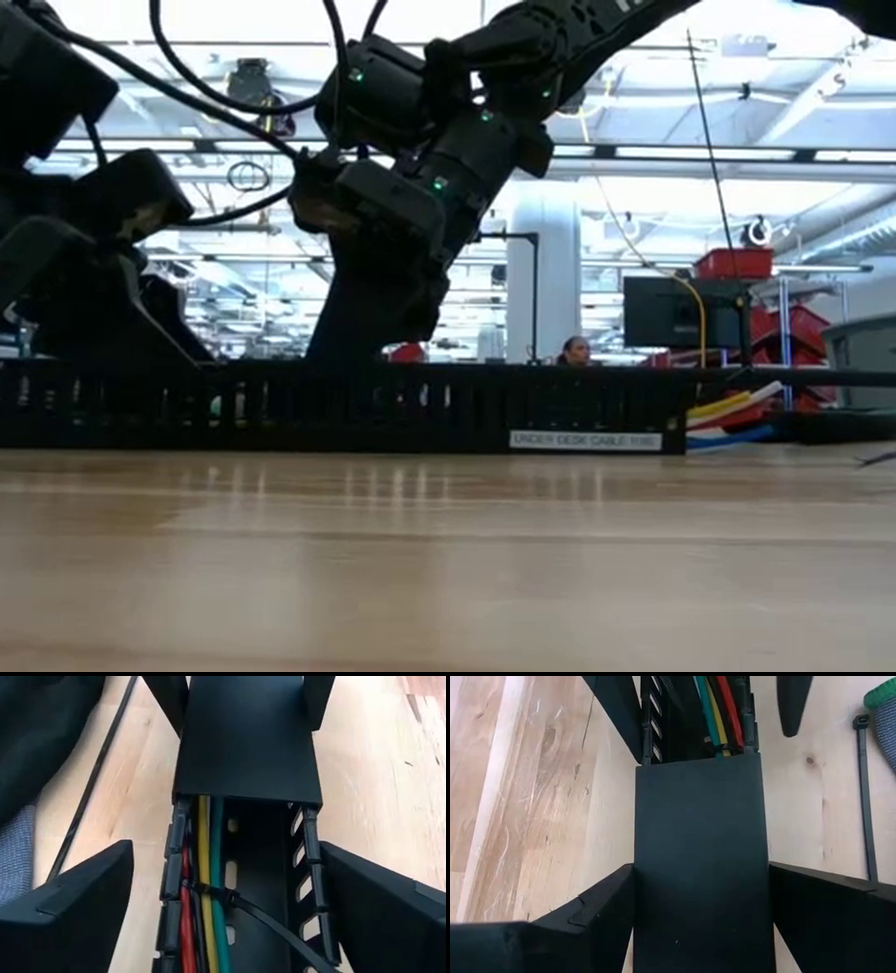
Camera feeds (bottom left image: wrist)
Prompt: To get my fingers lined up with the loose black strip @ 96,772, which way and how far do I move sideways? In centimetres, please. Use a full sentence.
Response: The TCP must translate sideways to align with the loose black strip @ 96,772, by 6.6cm left.

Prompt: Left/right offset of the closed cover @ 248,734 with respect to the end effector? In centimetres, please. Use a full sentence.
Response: Centering the tool tip on the closed cover @ 248,734 calls for a sideways translation of 0.8cm right.

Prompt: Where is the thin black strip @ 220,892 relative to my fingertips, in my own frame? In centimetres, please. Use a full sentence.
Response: In the tool frame, the thin black strip @ 220,892 is offset from the fingertips by 0.2cm left, 1.1cm down and 0.4cm back.

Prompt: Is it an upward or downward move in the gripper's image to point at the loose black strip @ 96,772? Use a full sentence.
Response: As shown by the wrist cam, the gripper reaches the loose black strip @ 96,772 in aim by moving up.

